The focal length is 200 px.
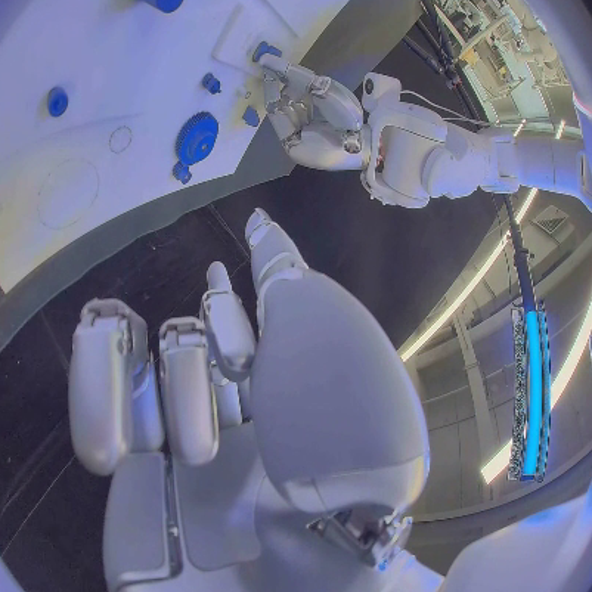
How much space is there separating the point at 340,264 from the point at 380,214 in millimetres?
297

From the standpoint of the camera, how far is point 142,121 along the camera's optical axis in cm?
12.0

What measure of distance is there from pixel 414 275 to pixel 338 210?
0.520 m

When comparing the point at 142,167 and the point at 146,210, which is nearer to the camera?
the point at 142,167

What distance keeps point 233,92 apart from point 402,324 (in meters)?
1.233

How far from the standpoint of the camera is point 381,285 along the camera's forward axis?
1.070 m

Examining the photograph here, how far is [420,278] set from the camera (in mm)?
1033

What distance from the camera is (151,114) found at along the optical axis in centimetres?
12.3

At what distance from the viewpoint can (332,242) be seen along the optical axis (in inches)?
40.17

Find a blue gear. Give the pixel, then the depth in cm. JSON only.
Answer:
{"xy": [197, 139], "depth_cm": 18.6}

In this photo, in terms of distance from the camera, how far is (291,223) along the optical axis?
1.001m

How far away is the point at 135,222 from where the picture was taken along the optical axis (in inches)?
8.16

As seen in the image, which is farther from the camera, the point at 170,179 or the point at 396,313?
the point at 396,313

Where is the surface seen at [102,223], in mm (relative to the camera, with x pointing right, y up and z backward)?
(-214, 68, -151)

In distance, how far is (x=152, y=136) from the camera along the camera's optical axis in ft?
0.471

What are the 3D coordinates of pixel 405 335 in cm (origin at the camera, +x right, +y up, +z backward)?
(68.6, -19.3, -114.5)

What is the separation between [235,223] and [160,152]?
2.844 ft

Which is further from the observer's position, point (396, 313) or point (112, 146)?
point (396, 313)
